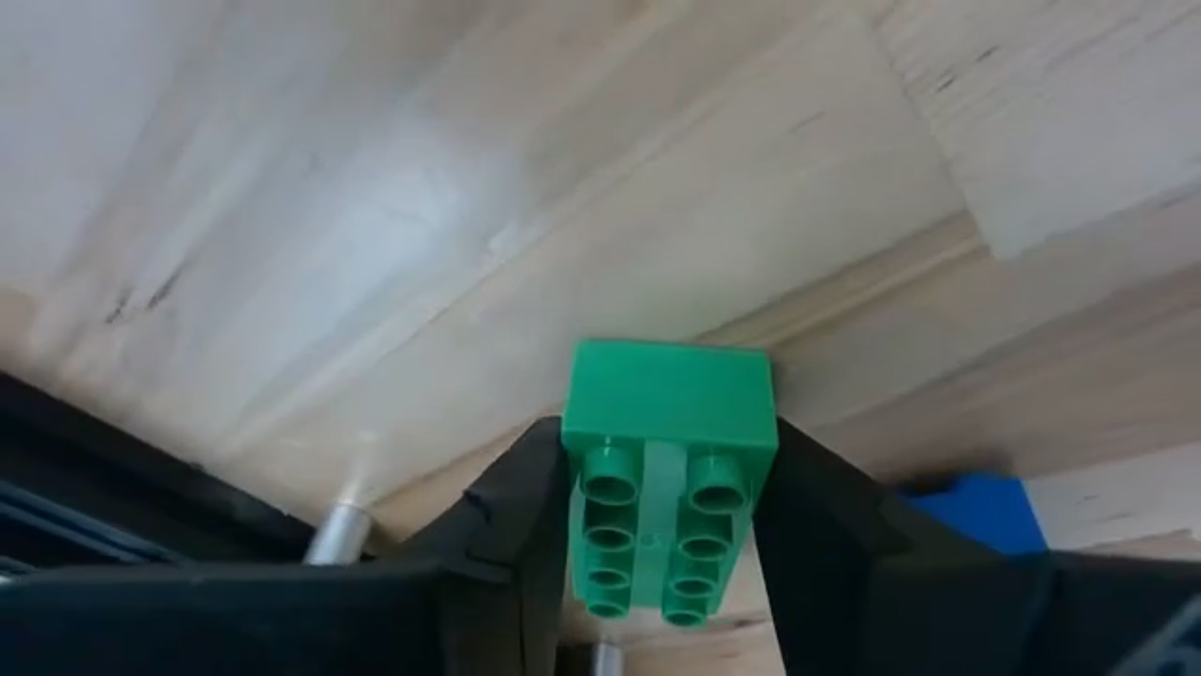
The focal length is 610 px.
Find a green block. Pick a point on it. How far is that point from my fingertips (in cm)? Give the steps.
Where the fingertips would meet: pixel (660, 449), depth ≈ 11.0 cm
Green block: pixel (668, 412), depth ≈ 9.2 cm
Forward = object depth − fingertip depth = 9.2 − 11.0 = -1.8 cm
Right of the fingertips ≈ 0.0 cm
Down from the fingertips ≈ -0.9 cm
Total distance = √(forward² + right² + down²) = √((-1.8)² + 0.0² + (-0.9)²) = 2.0 cm
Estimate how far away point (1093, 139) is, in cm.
7.0
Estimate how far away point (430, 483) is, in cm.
14.2
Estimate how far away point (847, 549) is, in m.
0.066
